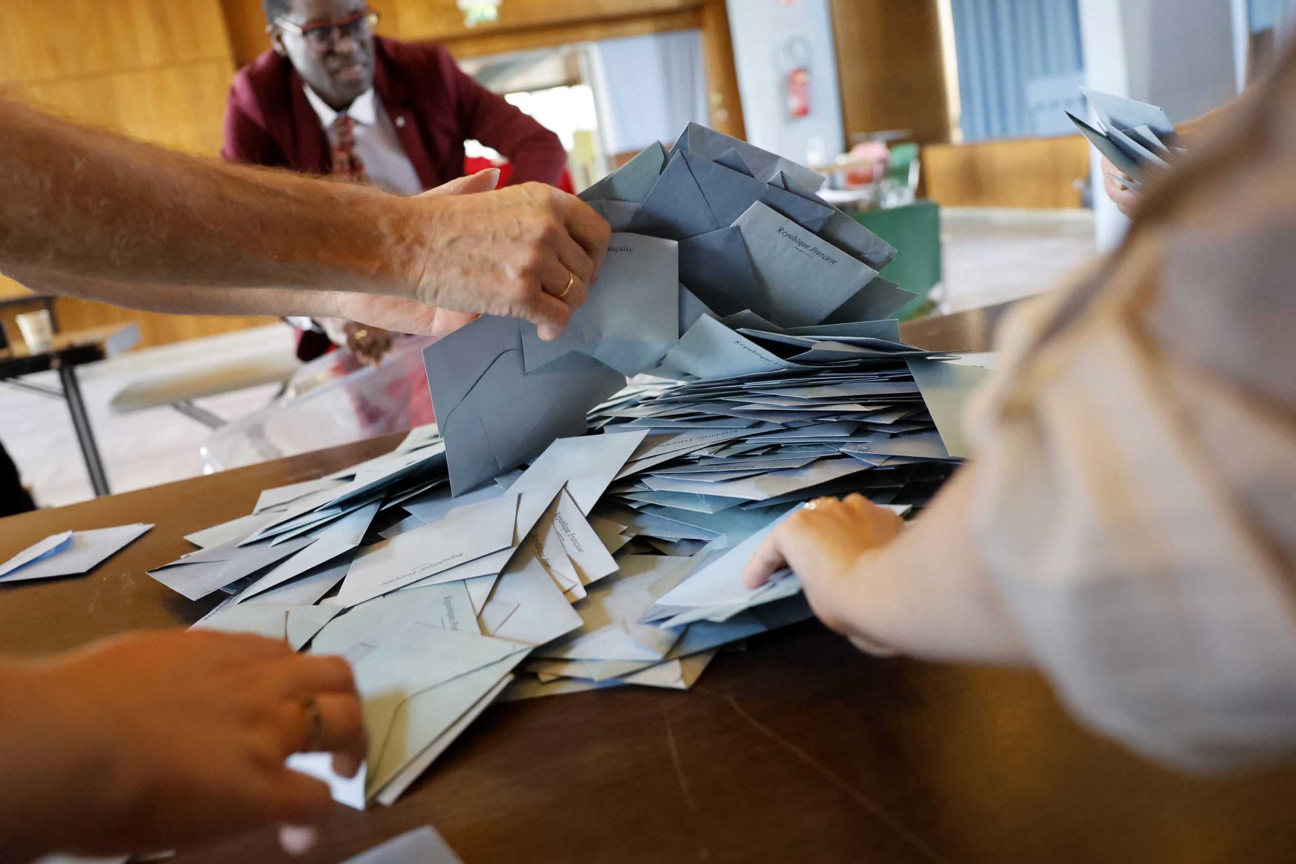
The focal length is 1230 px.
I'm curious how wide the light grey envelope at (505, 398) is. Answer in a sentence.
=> I'd put it at 12.3 cm.
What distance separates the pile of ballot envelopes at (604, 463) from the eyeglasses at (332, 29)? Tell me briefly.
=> Best guess: 108.9 cm.
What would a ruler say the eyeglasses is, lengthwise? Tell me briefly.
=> Around 13.4 cm long.
